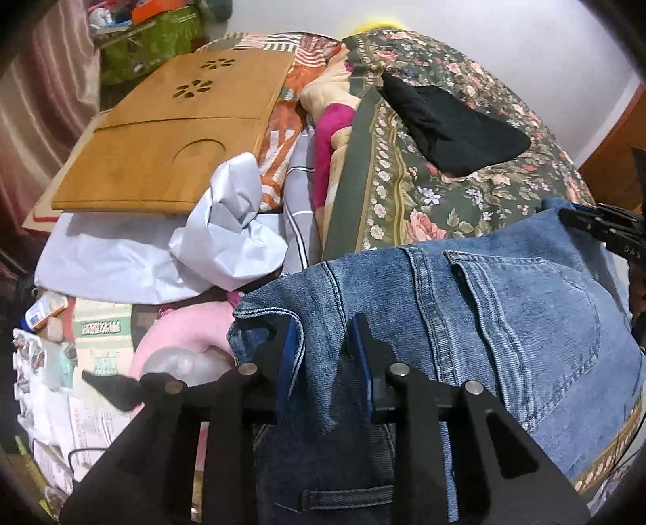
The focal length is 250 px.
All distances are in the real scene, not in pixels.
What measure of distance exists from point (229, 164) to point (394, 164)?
0.502 ft

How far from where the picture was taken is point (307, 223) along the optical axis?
0.776ft

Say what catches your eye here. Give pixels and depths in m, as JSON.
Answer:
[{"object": "wooden lap tray", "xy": [170, 133], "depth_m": 0.263}, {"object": "floral bedspread", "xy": [404, 202], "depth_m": 0.195}]

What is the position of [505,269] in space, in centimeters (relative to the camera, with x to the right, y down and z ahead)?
(11.8, 0.6, 13.0)

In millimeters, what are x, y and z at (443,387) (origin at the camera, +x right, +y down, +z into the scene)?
(40, 43, 69)

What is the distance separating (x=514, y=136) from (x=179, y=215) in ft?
1.742

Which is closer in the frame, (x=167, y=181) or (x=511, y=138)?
(x=167, y=181)

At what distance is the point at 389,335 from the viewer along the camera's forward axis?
11.2 cm

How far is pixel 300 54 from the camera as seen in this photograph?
57.0cm

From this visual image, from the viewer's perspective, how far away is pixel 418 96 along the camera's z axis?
325 millimetres

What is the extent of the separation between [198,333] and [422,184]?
0.274m

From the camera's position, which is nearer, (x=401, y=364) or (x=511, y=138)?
(x=401, y=364)

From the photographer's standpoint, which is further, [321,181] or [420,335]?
[321,181]

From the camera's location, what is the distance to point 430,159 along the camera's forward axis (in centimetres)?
26.5

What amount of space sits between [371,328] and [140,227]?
334 millimetres

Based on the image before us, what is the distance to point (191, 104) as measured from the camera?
0.296 metres

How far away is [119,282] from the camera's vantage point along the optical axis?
0.246 m

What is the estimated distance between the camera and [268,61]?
1.324ft
